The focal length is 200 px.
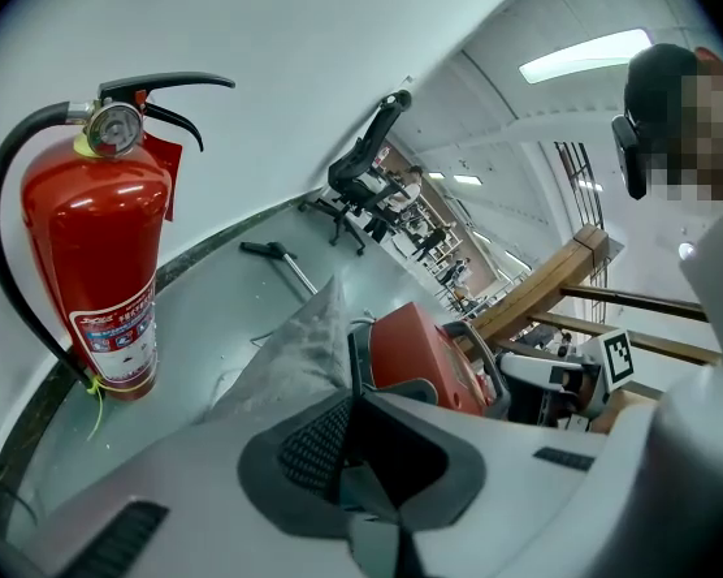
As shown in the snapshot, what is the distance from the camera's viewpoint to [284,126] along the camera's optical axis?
438 mm

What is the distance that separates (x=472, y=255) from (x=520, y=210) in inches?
86.81

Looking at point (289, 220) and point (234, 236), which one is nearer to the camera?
point (234, 236)

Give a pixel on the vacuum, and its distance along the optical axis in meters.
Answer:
[412,353], 0.171 meters

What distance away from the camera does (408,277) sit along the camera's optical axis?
8.795ft

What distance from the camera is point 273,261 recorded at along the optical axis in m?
0.776

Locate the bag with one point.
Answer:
[297, 348]

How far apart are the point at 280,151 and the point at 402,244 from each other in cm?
520.1

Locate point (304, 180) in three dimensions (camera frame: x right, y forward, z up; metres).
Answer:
(-0.364, 1.167, 0.715)

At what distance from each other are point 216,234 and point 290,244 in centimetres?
48.8

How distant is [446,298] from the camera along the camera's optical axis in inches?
200.13

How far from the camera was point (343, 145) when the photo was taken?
4.361 feet

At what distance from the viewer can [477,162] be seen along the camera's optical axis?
3.386m

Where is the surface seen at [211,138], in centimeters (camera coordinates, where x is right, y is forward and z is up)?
(-25.9, 24.2, 26.8)

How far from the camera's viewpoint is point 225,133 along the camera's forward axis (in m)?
0.265

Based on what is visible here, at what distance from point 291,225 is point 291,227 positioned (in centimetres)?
1.3

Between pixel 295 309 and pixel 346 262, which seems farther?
pixel 346 262

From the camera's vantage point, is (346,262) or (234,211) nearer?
(234,211)

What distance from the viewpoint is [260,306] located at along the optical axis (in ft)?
1.927
